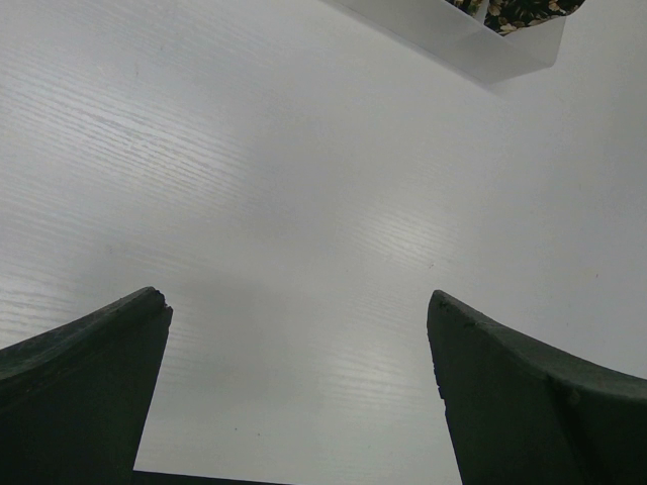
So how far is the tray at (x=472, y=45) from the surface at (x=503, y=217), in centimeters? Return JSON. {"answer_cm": 15.1}
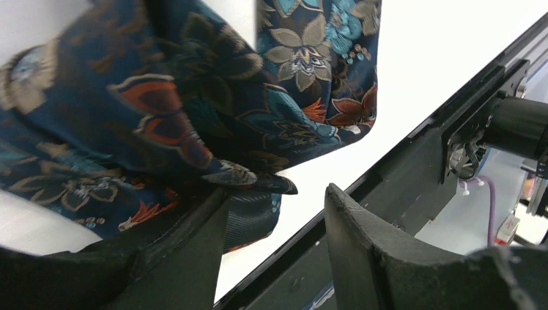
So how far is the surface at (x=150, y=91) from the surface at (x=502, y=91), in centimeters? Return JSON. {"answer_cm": 39.7}
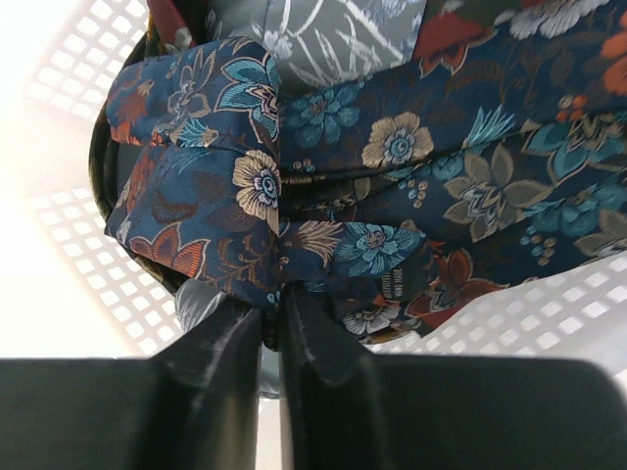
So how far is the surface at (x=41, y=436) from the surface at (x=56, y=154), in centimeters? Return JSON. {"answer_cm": 32.9}
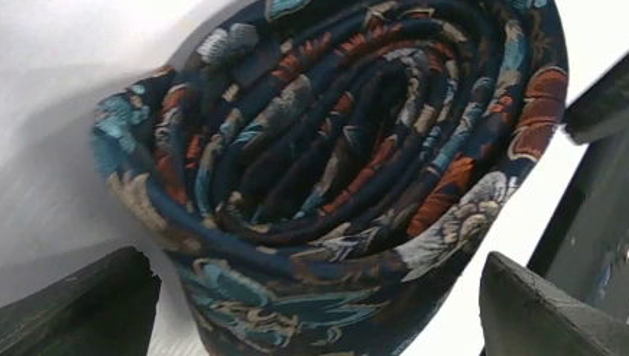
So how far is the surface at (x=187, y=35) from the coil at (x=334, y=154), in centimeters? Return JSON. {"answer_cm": 4.6}
